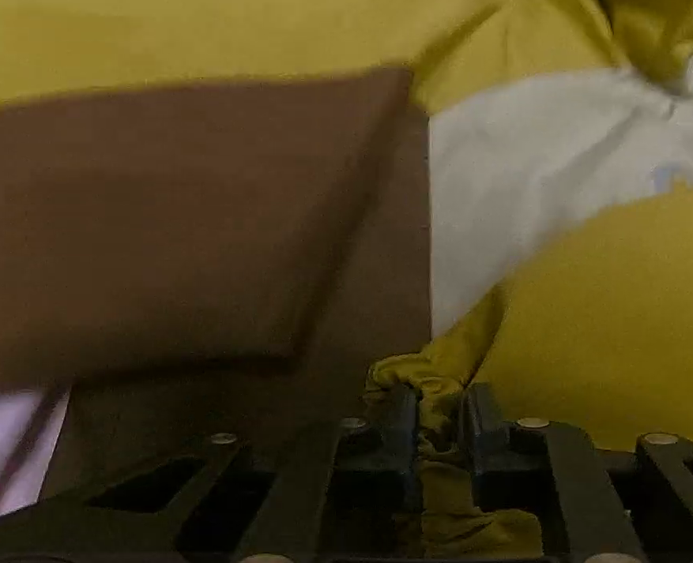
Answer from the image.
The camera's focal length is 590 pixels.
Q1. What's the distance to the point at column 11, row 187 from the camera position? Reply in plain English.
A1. The depth is 15.4 centimetres.

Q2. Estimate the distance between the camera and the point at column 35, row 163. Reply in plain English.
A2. Somewhere near 16.0 centimetres.

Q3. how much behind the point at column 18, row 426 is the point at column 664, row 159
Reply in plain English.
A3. Close to 17.0 centimetres.

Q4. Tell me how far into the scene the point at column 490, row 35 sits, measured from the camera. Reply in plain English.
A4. It's 32.8 centimetres away.

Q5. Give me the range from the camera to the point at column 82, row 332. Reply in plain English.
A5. Its depth is about 15.5 centimetres.

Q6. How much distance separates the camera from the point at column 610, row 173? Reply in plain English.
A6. It's about 28.9 centimetres away.

